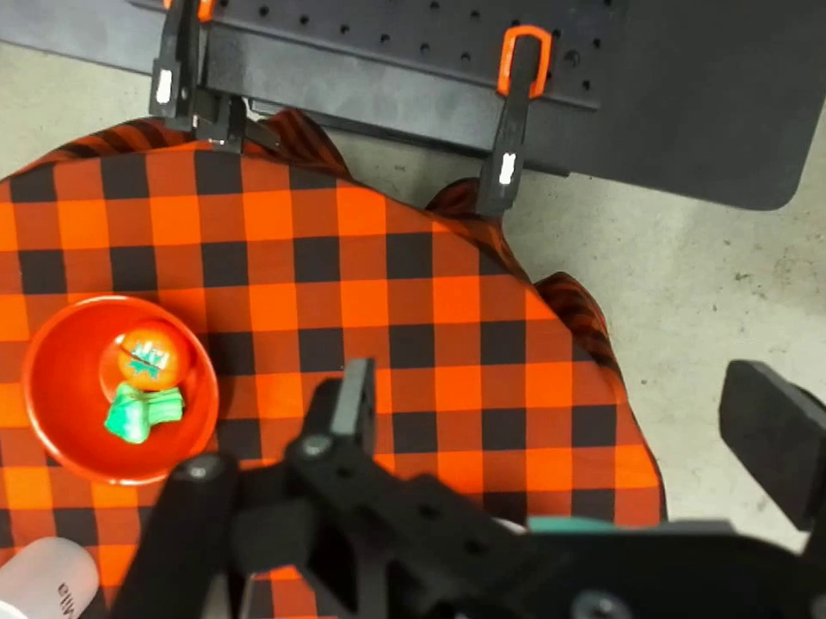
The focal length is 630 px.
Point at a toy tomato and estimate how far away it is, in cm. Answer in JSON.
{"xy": [153, 358], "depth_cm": 54.2}
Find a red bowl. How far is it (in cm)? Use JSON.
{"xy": [69, 376], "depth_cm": 54.9}
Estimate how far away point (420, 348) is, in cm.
56.7
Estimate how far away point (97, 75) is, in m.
1.220
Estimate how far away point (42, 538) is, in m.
0.605
